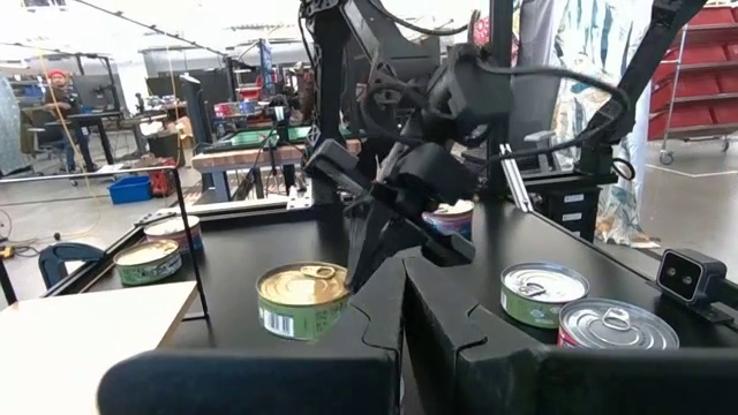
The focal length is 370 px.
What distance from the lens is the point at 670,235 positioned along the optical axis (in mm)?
2720

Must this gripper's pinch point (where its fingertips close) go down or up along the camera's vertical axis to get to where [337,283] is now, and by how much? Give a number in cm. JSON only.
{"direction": "down", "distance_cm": 4.4}

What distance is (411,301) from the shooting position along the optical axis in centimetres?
8.6

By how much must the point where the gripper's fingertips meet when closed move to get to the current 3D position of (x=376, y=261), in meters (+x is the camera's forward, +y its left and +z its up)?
(0.228, 0.005, -0.025)

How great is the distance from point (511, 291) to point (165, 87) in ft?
14.246

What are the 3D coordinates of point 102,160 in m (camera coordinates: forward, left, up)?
(4.074, 2.960, 0.561)

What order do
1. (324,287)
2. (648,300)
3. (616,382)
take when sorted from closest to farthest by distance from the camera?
(616,382) → (324,287) → (648,300)

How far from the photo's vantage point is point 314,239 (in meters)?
0.670

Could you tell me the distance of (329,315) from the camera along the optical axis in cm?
30.7

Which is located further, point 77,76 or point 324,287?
point 77,76

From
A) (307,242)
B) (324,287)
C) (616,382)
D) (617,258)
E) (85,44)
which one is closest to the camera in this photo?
(616,382)

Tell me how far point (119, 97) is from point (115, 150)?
59.7 centimetres

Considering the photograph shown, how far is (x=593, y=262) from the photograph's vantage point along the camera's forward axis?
1.725ft

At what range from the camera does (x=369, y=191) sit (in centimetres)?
34.0

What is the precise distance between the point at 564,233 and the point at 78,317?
675 mm

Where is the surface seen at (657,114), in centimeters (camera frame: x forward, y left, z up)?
(393.0, -304.5, 103.2)

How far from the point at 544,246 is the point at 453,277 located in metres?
0.179

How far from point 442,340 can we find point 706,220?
3.875 m

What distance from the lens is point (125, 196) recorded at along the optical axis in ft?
14.157

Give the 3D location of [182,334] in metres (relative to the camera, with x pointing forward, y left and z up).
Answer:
(0.425, 0.215, -0.141)

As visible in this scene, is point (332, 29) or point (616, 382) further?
point (332, 29)

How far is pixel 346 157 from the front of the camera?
0.334 meters

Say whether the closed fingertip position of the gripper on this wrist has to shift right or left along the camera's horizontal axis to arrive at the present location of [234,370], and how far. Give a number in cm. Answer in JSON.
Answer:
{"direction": "left", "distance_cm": 2.3}

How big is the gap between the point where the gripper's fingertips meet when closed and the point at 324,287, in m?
0.227

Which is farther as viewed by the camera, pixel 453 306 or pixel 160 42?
pixel 160 42

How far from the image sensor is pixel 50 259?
0.609 metres

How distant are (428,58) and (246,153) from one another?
1.518 m
